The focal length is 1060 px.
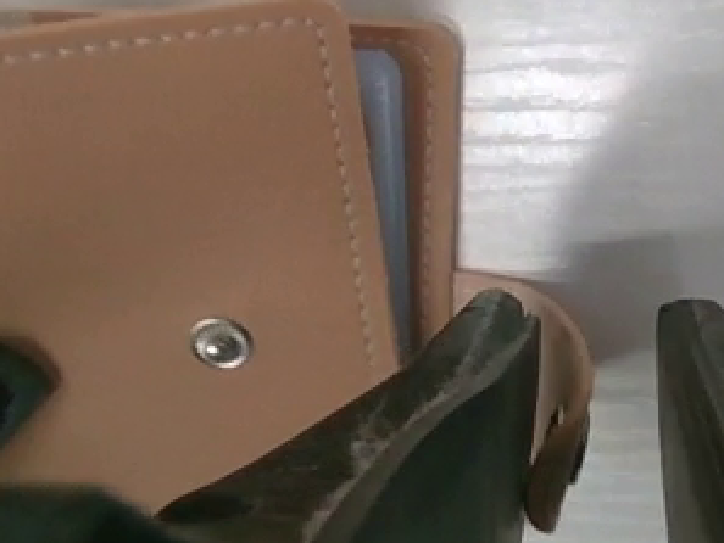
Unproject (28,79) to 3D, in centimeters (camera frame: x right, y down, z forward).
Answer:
(-4.2, -2.6, 15.0)

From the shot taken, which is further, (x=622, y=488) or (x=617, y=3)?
(x=622, y=488)

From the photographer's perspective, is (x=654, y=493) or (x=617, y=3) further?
(x=654, y=493)

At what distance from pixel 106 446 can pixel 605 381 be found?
79mm

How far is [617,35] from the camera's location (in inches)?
5.70

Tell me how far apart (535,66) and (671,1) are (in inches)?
0.91

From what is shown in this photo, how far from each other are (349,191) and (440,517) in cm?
8.9

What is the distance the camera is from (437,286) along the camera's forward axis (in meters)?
0.171

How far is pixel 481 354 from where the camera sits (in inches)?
4.52

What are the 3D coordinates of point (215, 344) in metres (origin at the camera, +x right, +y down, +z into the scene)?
(-0.021, 0.011, 0.169)

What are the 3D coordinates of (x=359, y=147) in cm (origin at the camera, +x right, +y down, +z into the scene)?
(0.0, -1.8, 15.3)

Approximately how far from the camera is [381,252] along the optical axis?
161 mm

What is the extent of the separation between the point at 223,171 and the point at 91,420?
0.153 ft

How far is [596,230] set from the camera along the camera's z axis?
16.0 centimetres

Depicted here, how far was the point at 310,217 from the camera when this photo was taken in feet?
0.519

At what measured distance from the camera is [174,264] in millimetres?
163

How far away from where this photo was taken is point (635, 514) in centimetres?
18.1

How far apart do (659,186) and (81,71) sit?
0.081 meters

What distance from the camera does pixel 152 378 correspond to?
17.2 cm

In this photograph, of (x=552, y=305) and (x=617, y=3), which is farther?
(x=552, y=305)

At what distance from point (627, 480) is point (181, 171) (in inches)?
3.51
